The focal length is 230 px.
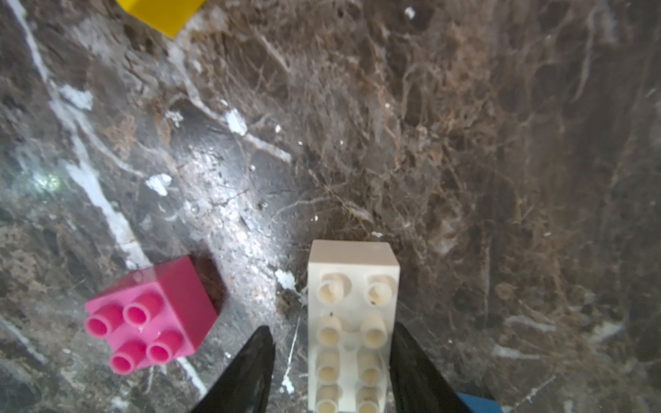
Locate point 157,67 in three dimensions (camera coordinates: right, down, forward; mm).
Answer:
(-62, -46, 83)

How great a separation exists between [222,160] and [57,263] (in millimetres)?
90

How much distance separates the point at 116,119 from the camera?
8.7 cm

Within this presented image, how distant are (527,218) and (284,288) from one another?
10.5 centimetres

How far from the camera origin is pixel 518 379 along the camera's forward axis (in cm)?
11.4

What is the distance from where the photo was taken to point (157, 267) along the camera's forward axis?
98 millimetres

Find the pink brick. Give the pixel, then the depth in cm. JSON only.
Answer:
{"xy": [150, 318], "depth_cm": 8.1}

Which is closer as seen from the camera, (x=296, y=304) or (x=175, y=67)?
(x=175, y=67)

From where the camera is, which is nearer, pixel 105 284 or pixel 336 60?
pixel 336 60

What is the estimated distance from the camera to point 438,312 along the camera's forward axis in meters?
0.106

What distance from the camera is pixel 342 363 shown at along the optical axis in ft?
0.288

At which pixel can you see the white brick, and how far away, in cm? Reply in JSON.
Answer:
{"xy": [352, 272], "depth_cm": 7.9}

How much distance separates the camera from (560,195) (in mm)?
91

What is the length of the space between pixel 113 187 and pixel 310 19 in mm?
98

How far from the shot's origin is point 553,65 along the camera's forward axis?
80 millimetres

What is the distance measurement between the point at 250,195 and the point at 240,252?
2.5 cm

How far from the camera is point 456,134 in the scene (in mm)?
87

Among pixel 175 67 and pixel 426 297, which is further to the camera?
pixel 426 297

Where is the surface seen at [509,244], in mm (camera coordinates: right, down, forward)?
(76, 15, 97)
